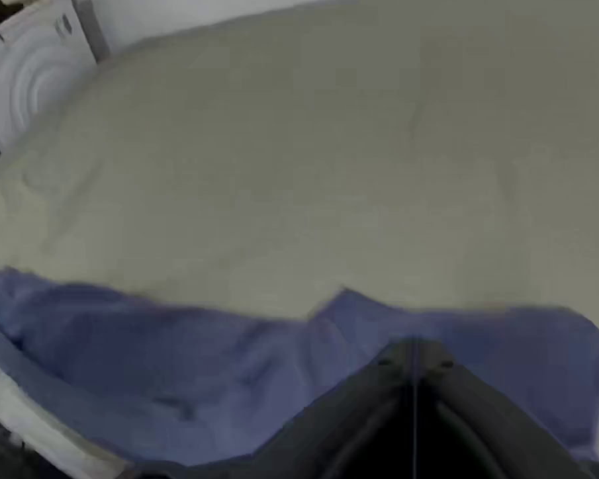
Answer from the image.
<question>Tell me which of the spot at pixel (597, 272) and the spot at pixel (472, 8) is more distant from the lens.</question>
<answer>spot at pixel (472, 8)</answer>
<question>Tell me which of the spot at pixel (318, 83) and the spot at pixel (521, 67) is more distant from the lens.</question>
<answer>spot at pixel (318, 83)</answer>
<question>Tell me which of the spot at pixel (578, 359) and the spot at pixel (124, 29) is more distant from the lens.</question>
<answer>spot at pixel (124, 29)</answer>
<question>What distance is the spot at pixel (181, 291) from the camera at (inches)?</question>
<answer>13.9</answer>
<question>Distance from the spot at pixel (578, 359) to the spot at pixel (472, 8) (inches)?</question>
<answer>29.5</answer>
